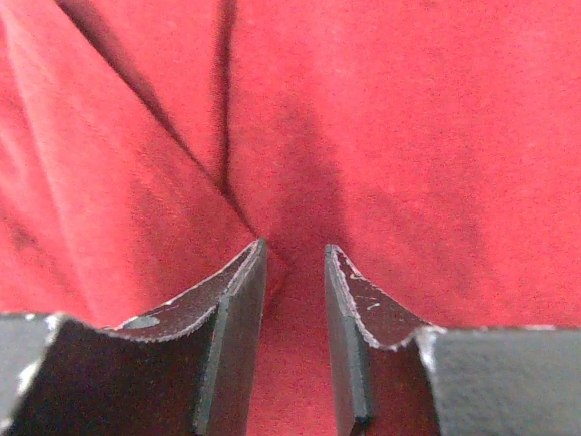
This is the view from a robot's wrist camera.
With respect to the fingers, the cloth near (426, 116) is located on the right.
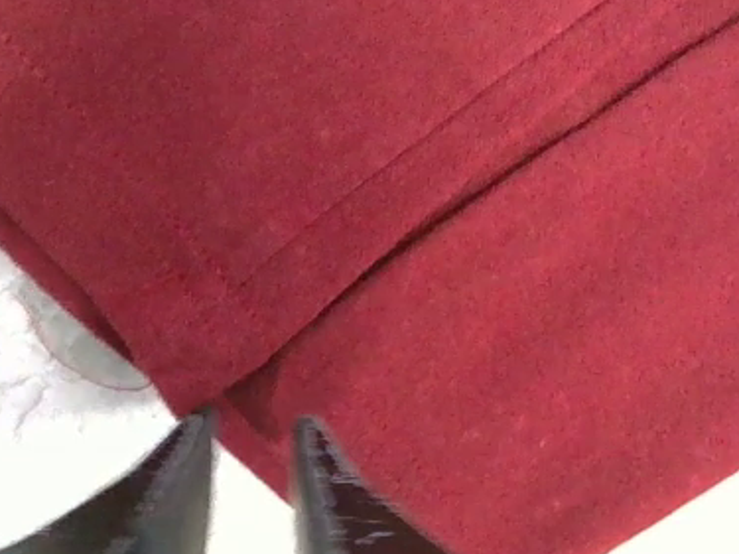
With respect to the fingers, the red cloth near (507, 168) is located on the right.
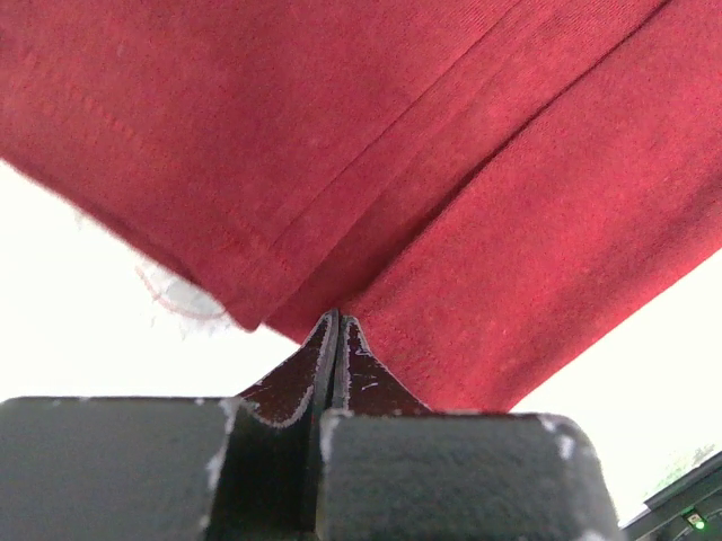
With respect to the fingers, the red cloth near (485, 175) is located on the right.
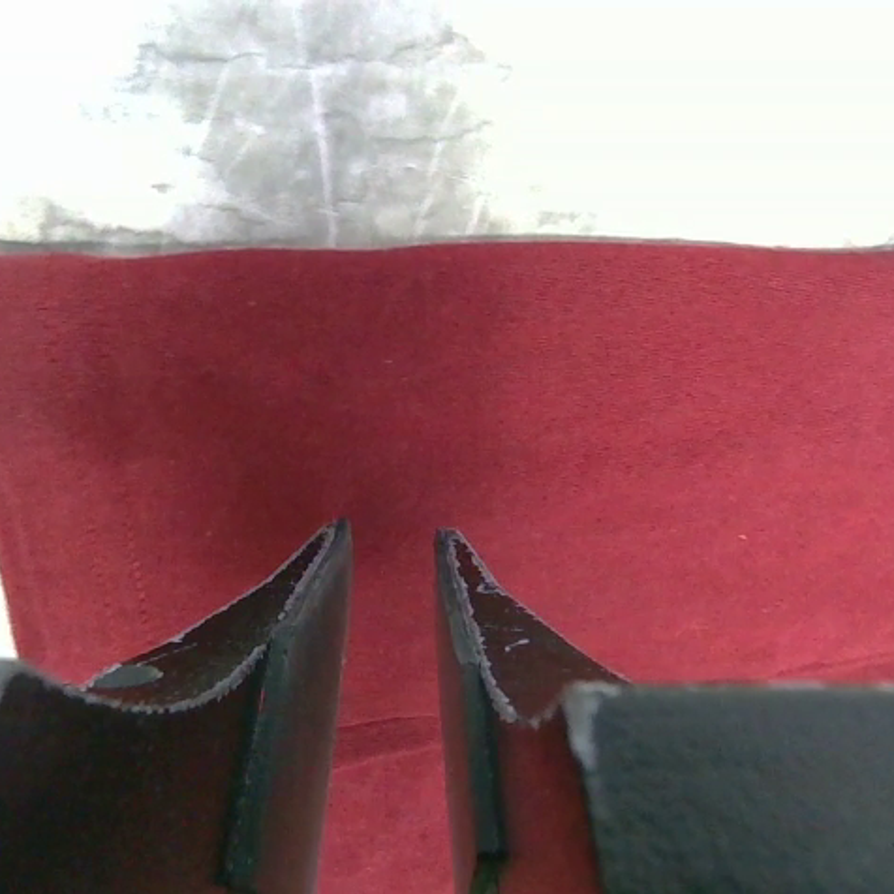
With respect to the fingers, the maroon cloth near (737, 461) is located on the right.
